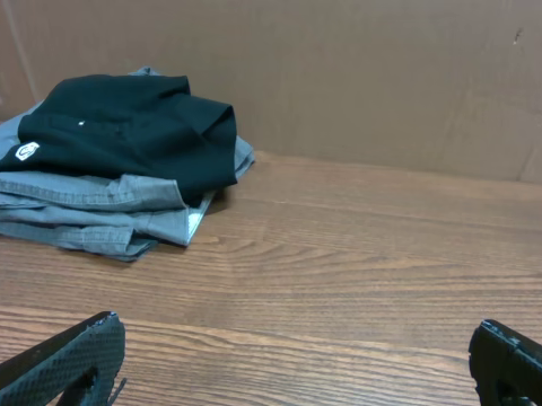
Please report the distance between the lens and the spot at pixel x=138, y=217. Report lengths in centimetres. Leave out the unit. 37.0
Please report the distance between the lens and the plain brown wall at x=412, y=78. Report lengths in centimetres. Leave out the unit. 52.3
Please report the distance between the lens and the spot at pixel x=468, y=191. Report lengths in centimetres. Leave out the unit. 54.2
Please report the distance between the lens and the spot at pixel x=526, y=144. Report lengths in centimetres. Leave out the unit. 55.7
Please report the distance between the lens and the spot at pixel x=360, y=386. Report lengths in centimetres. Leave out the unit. 25.9
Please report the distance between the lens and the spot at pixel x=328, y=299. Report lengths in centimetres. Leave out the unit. 33.3
